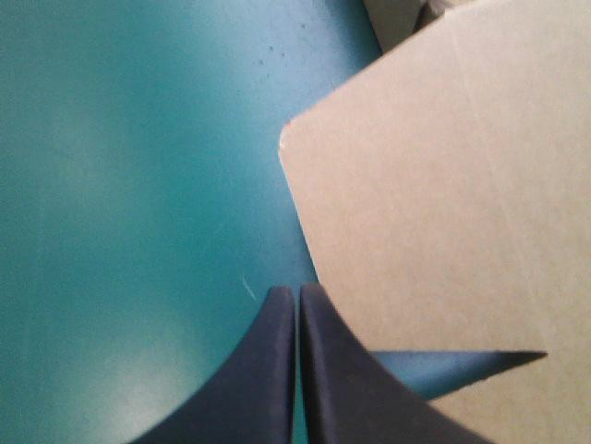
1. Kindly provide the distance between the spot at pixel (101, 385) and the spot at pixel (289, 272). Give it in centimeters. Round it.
Straight line: 13 cm.
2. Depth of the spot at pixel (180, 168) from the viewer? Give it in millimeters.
Maybe 312 mm.
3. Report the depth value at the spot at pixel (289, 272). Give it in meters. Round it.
About 0.28 m from the camera.
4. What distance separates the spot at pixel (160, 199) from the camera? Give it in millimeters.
About 306 mm.
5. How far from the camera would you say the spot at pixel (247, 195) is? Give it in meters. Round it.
Close to 0.30 m.
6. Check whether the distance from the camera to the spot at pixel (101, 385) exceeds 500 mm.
No
